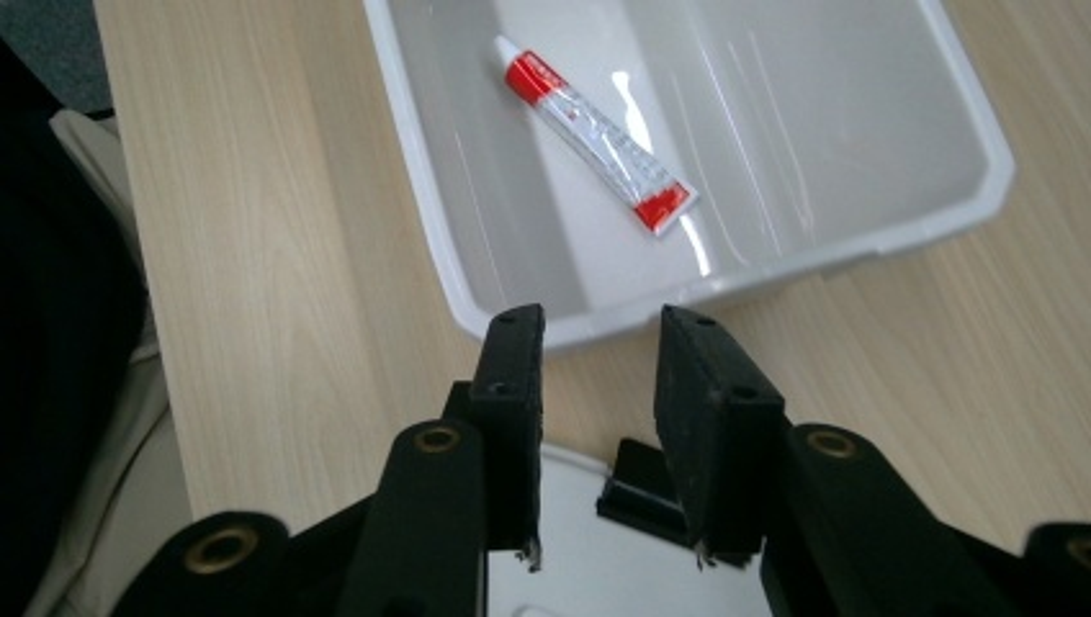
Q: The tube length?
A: I'd say 14.0 centimeters.
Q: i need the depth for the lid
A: Estimated at 24.1 centimeters.
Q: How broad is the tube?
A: I'd put it at 2.5 centimeters.
